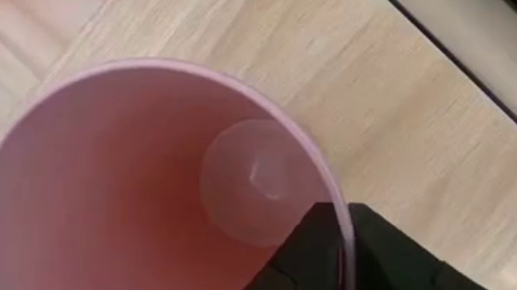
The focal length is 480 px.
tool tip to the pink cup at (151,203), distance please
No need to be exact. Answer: around 8 cm
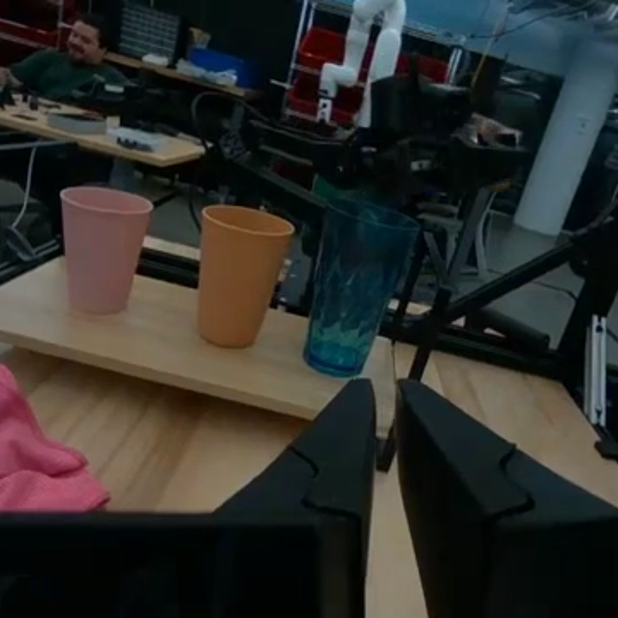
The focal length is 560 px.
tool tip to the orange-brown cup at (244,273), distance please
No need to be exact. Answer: around 41 cm
